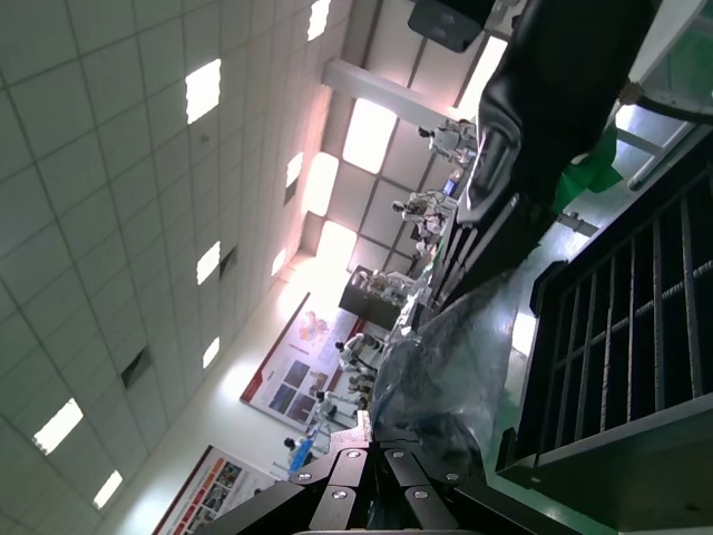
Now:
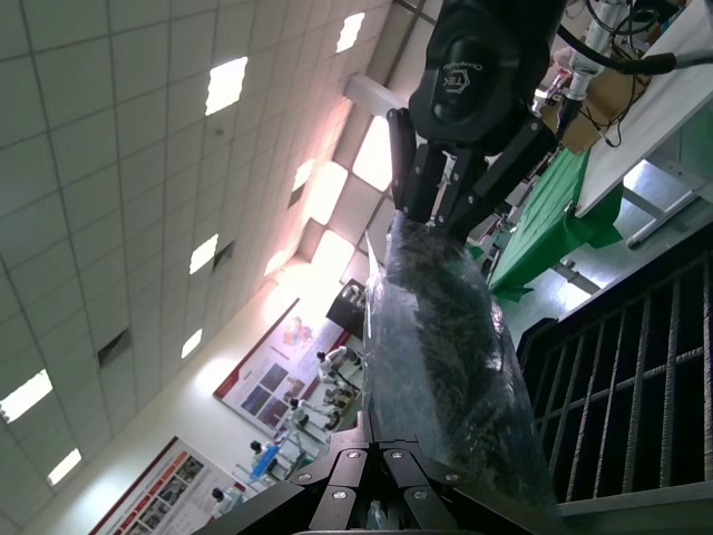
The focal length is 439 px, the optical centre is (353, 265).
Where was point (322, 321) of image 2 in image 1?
[335, 312]
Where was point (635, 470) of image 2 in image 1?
[665, 390]
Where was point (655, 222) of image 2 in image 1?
[654, 159]
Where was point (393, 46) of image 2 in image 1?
[365, 25]
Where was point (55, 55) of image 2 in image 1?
[29, 85]
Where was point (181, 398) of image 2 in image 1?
[209, 407]
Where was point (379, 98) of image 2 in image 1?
[358, 80]
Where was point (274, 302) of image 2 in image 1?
[286, 300]
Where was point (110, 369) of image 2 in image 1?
[136, 389]
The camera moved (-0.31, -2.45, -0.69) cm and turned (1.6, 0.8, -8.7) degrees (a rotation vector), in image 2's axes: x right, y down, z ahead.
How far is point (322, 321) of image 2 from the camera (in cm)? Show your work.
Match in image 1: (335, 312)
Lens distortion: small
With the camera's turn undone = (335, 312) rotated by (-1.6, -0.8, 8.7) degrees = (321, 321)
Shift in x = 321 - 322 = -1 px, too small to triangulate
Depth ≈ 964.3 cm
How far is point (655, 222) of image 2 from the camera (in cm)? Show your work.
Match in image 1: (654, 159)
Lens distortion: small
With the camera's turn undone = (654, 159) rotated by (-1.6, -0.8, 8.7) degrees = (655, 218)
Shift in y = 218 - 222 = -4 px, too small to triangulate
Depth ≈ 248.8 cm
